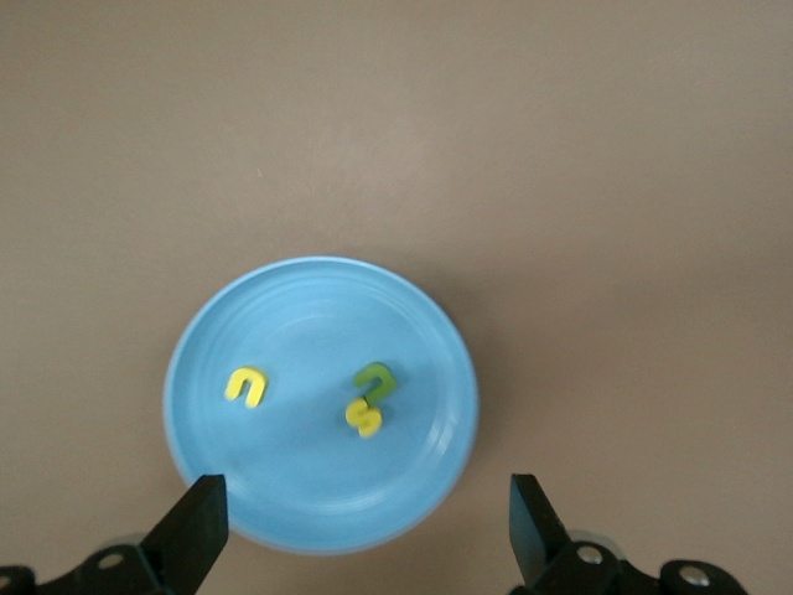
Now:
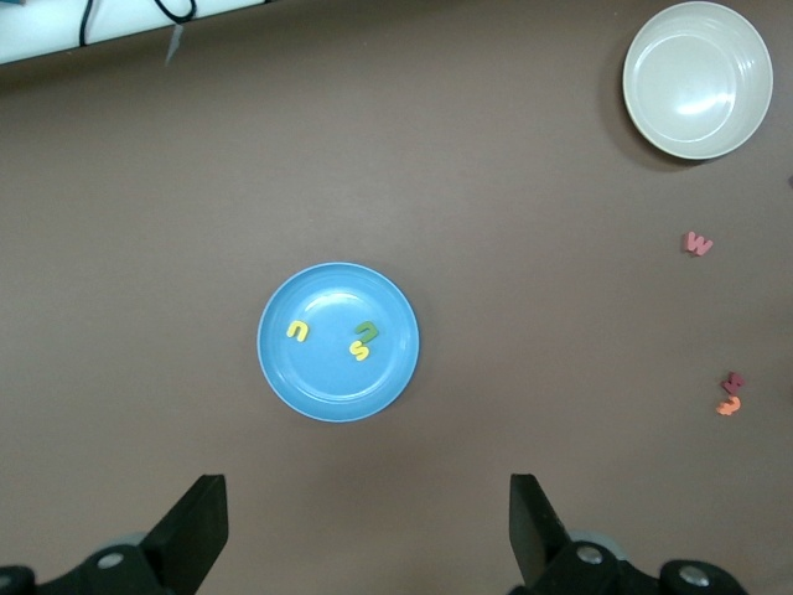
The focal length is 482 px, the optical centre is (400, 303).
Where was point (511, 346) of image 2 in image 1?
[635, 389]
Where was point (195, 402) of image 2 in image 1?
[67, 524]
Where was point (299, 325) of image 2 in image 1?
[247, 376]
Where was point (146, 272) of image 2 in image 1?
out of view
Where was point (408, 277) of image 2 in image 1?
[448, 274]
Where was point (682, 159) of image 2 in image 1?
out of view
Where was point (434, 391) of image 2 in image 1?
[501, 475]
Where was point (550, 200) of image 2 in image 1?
[710, 115]
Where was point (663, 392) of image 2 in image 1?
out of view
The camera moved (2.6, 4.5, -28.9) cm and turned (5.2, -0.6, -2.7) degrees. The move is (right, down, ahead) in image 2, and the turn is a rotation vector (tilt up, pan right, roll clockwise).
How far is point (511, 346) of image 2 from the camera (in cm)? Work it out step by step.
Same point in image 1: (635, 389)
Lens distortion: small
With the camera's turn undone = (635, 389) rotated by (-5.2, 0.6, 2.7) degrees = (641, 447)
Parallax in x = 641 − 511 = 130 px
Pixels from centre = 641 − 400 = 241 px
Depth = (focal length × move right − pixels from centre × move ahead) / parallax = (482 × 2.6 − 241 × (-28.9)) / 130 = (1253.2 − (-6964.9)) / 130 = 8218.1 / 130 = 63.2 cm
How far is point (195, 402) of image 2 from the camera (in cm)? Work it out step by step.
Same point in image 1: (67, 524)
Lens distortion: small
With the camera's turn undone = (67, 524) rotated by (-5.2, 0.6, 2.7) degrees = (48, 561)
Parallax in y = 561 − 402 = 159 px
Pixels from centre = 561 − 303 = 258 px
Depth = (focal length × move down − pixels from centre × move ahead) / parallax = (482 × 4.5 − 258 × (-28.9)) / 159 = (2169 − (-7456.2)) / 159 = 9625.2 / 159 = 60.5 cm
